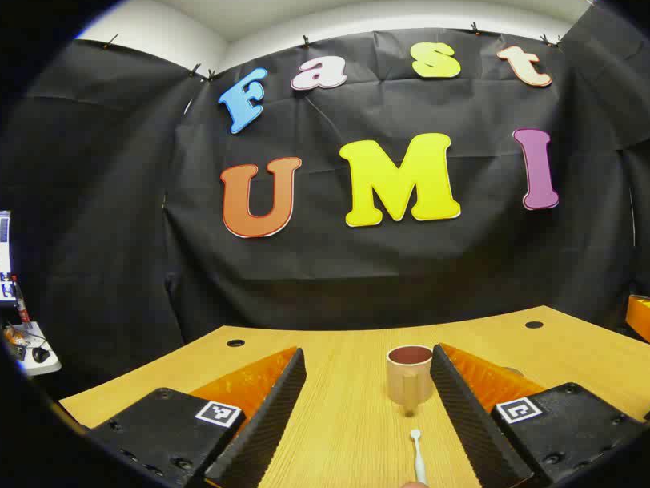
* **nearer the camera, pixel <343, 301> or the wooden desk at <341, 432>:** wooden desk at <341, 432>
* **nearer the camera, pixel <517, 361> or the beige cup at <410, 381>:** beige cup at <410, 381>
* **nearer the camera, pixel <186, 179> or pixel <510, 171>:** pixel <510, 171>
* **nearer the camera, pixel <154, 301> or pixel <230, 80>:** pixel <154, 301>
* **Euclidean the beige cup at <410, 381>–the wooden desk at <341, 432> (cm):** 13
* **camera-to-pixel <329, 303> distance (cm):** 73
* **est. distance pixel <510, 171> to pixel <154, 301> (cm):** 123
* **pixel <343, 301>–pixel <230, 80> distance (cm):** 111
